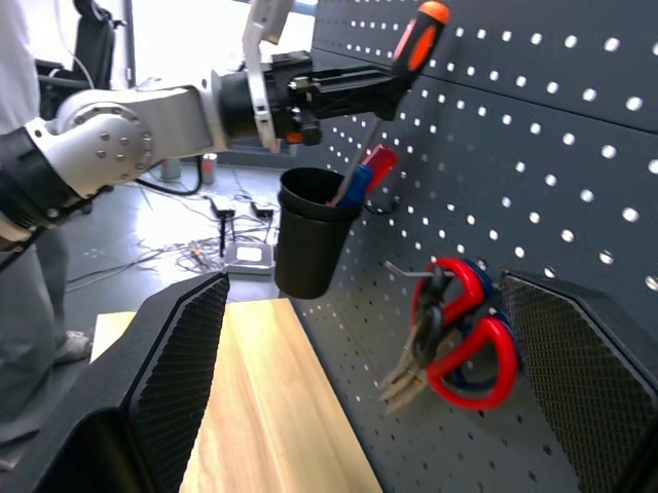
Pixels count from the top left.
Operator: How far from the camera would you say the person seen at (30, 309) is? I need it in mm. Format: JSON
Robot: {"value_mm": 894}
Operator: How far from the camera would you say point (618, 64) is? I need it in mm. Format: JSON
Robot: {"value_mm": 188}
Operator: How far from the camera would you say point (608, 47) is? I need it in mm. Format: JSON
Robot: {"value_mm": 192}
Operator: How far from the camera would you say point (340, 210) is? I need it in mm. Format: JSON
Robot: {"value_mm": 357}
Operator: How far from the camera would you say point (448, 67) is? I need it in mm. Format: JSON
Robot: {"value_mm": 290}
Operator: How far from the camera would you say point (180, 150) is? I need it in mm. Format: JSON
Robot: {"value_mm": 288}
